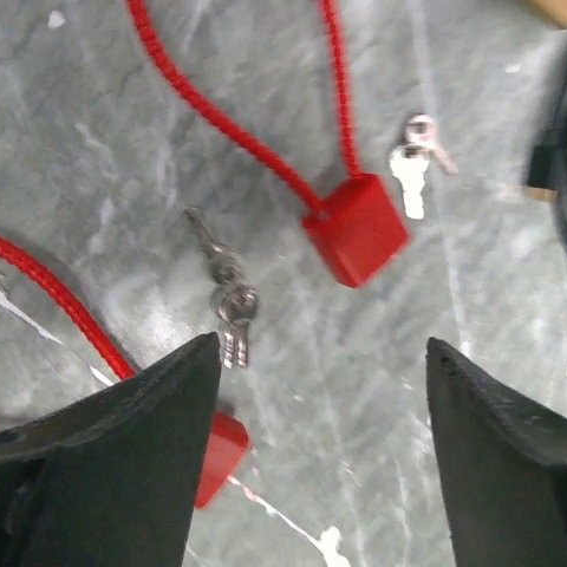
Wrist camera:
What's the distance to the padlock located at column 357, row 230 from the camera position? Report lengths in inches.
That's 7.5 inches.

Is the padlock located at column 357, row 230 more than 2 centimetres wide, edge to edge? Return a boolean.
True

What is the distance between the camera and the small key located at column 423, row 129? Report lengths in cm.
Maybe 21.3 centimetres.

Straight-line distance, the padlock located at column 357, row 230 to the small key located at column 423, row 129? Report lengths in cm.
It's about 5.8 centimetres.

